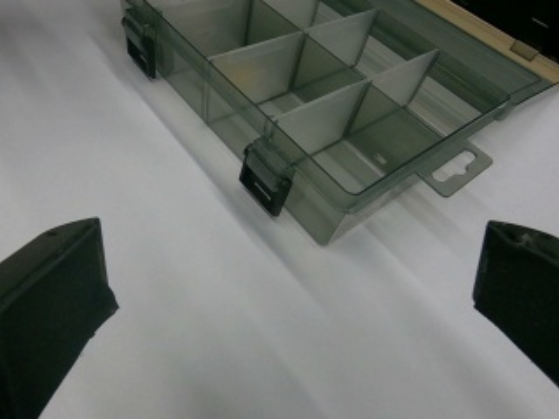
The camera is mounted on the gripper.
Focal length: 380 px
Going straight from the spot at (290, 68) to the white tabletop near (20, 131) covers 0.149m.
From where the picture was taken, the white tabletop near (20, 131) is about 0.182m away.
From the viewpoint of this photo, the spot at (39, 157) is 0.176m away.
Of the spot at (290, 68) and the spot at (427, 325), the more distant from the viewpoint is the spot at (290, 68).
